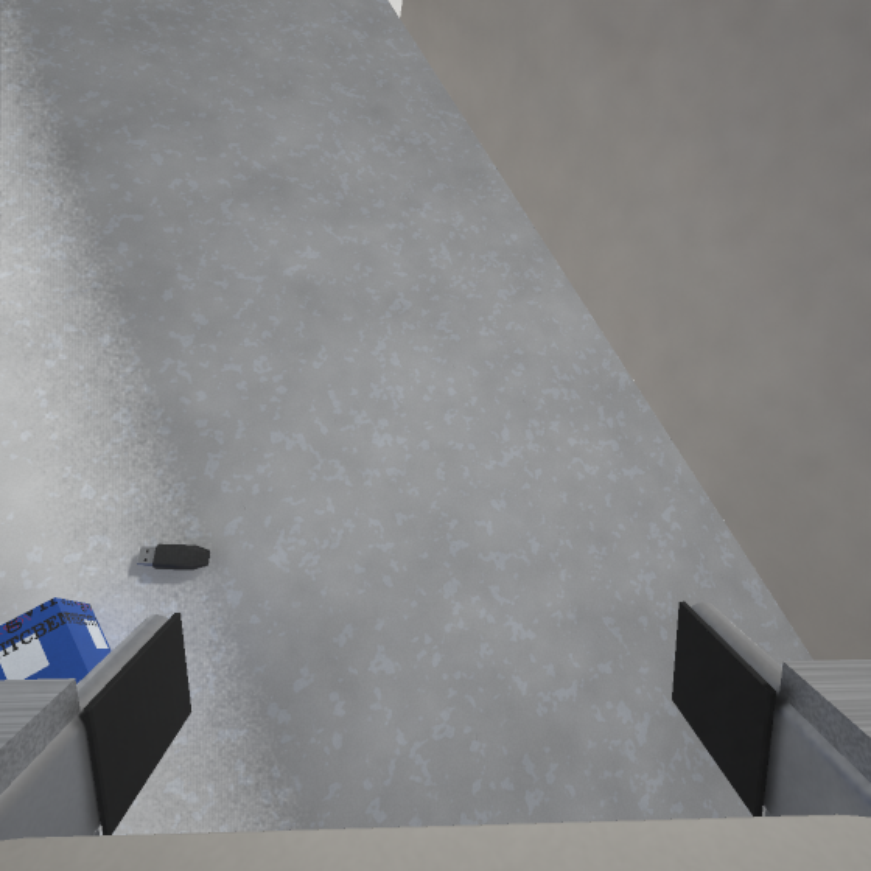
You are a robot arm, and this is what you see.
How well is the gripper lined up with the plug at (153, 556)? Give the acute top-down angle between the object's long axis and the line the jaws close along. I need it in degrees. roughly 1°
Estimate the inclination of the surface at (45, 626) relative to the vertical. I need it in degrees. roughly 90°
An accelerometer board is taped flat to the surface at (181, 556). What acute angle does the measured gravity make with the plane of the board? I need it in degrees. roughly 90°
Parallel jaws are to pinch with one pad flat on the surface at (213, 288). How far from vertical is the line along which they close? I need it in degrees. roughly 0°
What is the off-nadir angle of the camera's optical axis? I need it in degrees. roughly 26°
